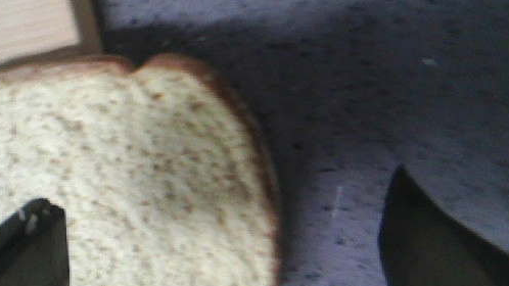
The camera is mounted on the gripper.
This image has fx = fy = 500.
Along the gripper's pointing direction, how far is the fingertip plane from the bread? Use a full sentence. Projected onto the approach axis, the distance from the fingertips to the bread comes to 4.3 cm.
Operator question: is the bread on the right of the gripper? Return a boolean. False
